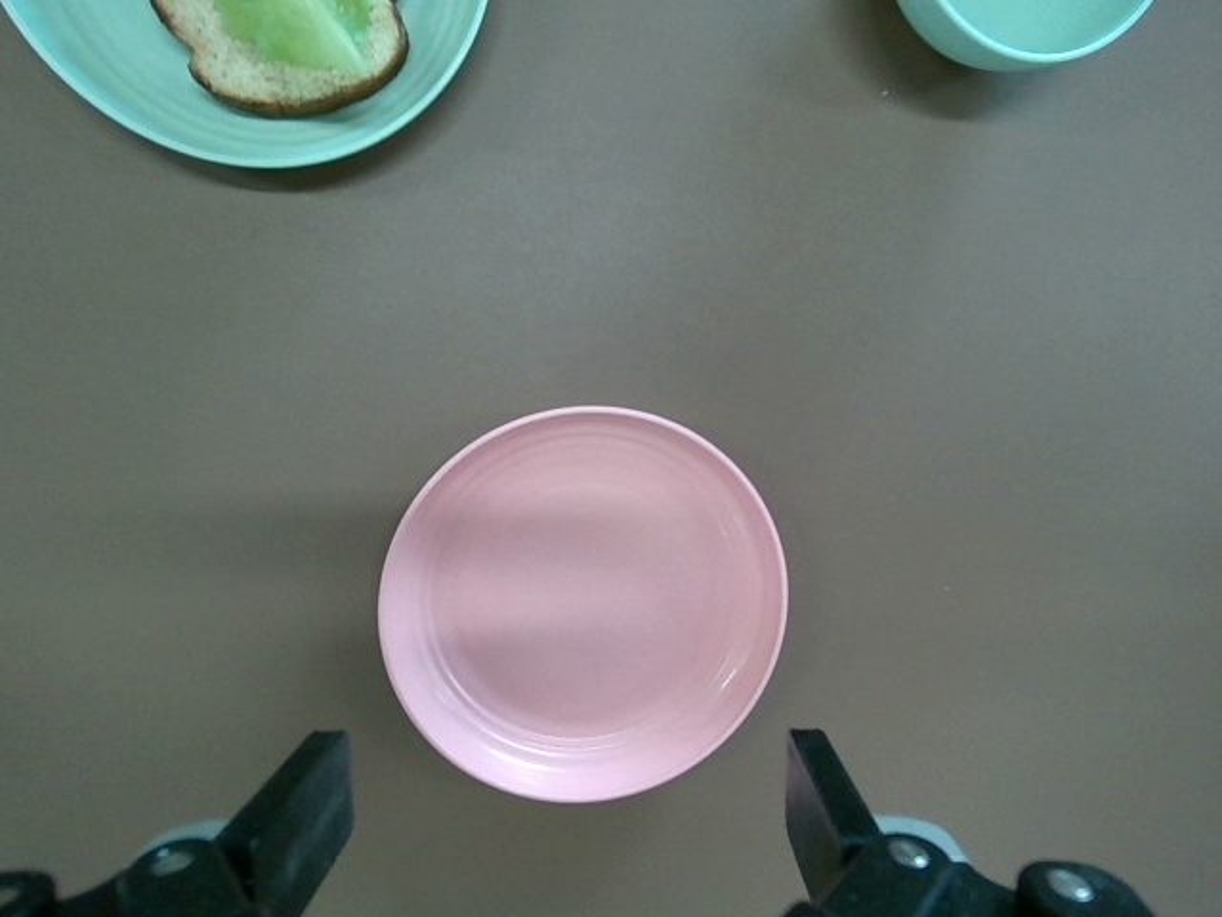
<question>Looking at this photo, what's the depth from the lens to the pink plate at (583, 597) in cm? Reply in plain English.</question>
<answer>38.0 cm, roughly.</answer>
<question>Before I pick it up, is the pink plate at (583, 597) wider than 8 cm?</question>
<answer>Yes.</answer>
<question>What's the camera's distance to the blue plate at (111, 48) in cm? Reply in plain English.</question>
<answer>Somewhere near 30.9 cm.</answer>
